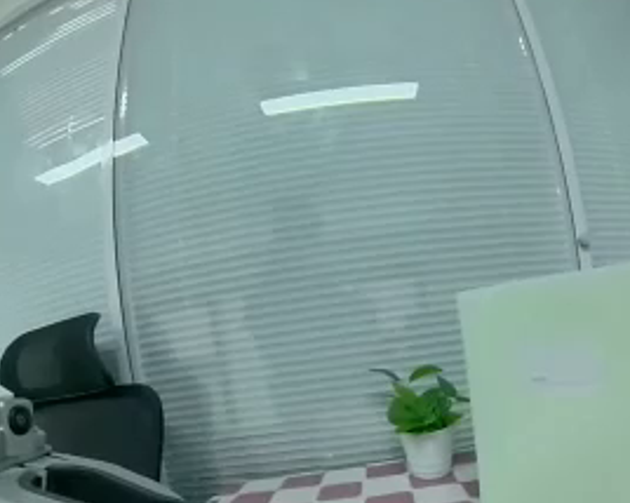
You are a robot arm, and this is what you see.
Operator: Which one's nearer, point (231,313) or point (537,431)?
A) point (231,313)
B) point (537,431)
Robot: B
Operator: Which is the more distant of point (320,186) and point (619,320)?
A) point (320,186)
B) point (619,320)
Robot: A
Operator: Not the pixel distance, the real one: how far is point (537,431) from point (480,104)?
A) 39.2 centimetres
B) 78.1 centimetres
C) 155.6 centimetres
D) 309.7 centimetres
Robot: B
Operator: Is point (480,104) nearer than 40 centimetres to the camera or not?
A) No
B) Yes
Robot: A
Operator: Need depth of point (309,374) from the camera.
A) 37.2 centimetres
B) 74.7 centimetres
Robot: B
